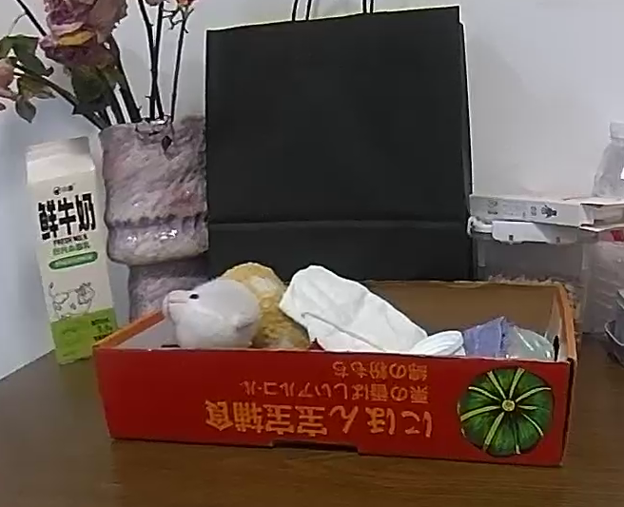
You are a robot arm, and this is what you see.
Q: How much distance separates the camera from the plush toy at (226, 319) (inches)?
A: 18.3 inches
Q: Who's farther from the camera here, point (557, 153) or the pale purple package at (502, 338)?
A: point (557, 153)
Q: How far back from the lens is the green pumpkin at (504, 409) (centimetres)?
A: 40.8 centimetres
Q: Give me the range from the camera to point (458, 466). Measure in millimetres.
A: 416 millimetres
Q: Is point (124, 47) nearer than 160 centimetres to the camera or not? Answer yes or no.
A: yes
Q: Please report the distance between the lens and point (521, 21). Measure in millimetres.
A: 699 millimetres
